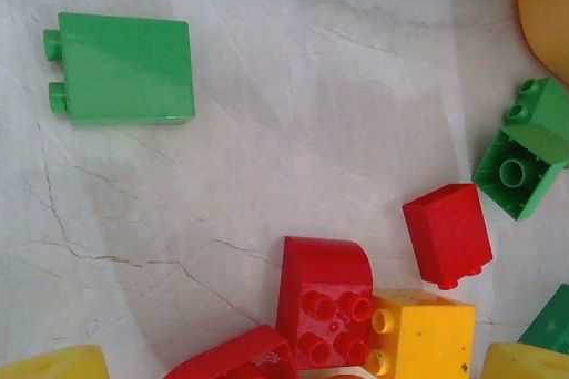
### If the arm carries something sideways from the green brick seen at 525,160 to the green lego seen at 125,63, which direction does it move across the picture, left or right?
left

### A point one quarter of the way from the green lego seen at 125,63 toward the green brick seen at 525,160 lies on which side of the green lego seen at 125,63, left or right?
right

### Measuring distance in pixels from the image's bottom edge, which of the green lego seen at 125,63 or the green brick seen at 525,160 is farther?
the green lego

